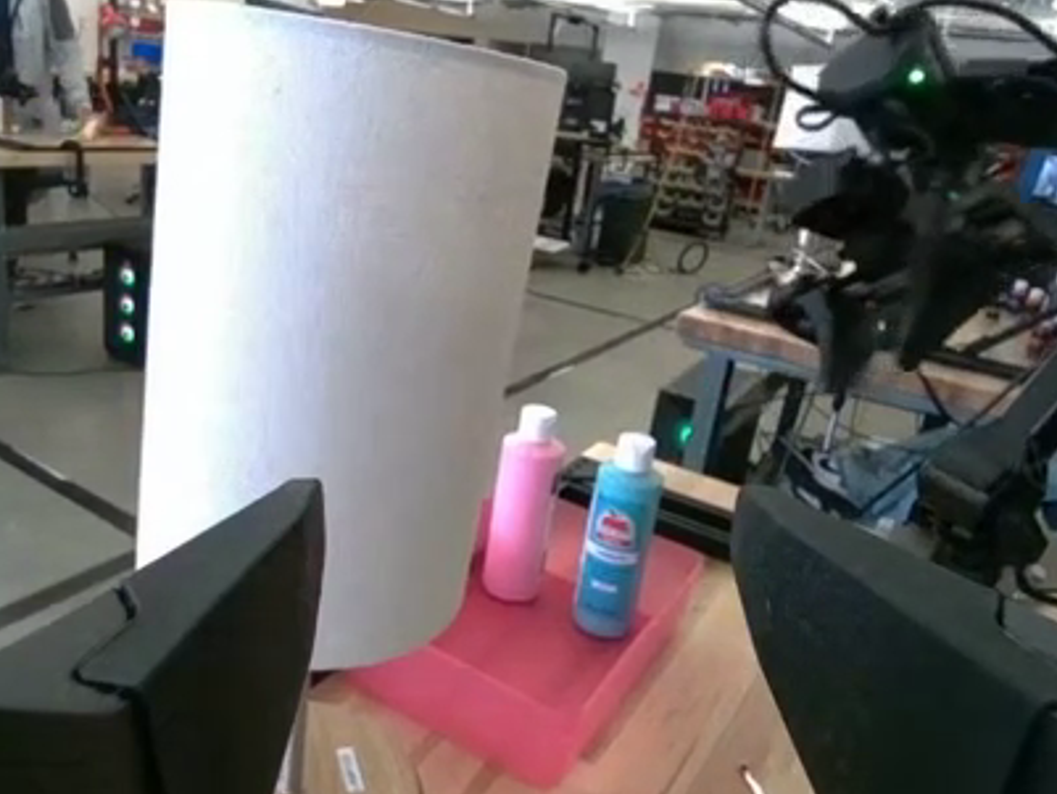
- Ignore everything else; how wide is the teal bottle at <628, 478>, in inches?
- It's about 2.0 in across.
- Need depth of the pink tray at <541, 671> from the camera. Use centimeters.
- The depth is 63.9 cm.
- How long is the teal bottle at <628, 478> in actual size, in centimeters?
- close to 16.7 cm
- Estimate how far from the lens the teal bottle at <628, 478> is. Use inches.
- 25.3 in.
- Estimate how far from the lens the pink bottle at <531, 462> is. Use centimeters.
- 67.7 cm or so.
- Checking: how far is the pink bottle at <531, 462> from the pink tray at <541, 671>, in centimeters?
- Roughly 15.8 cm in a straight line.
